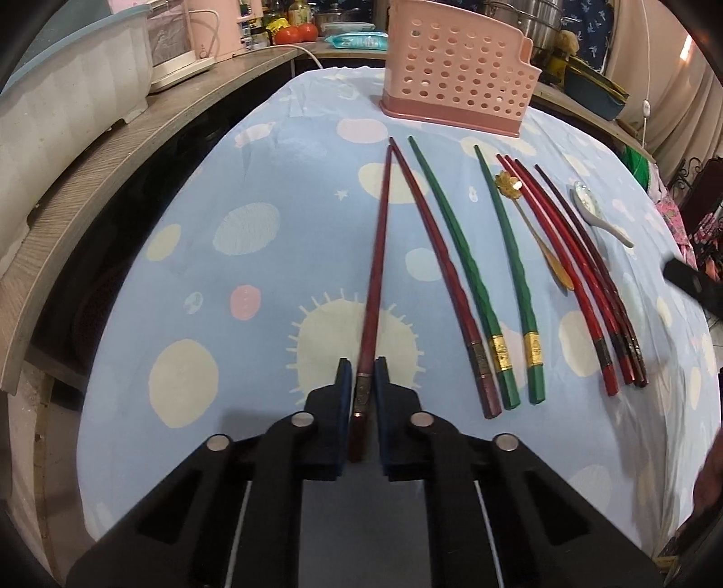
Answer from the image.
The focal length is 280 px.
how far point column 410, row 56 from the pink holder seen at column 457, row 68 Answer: 5.2 cm.
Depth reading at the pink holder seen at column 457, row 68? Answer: 21.0 cm.
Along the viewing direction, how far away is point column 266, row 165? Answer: 20.5 cm.
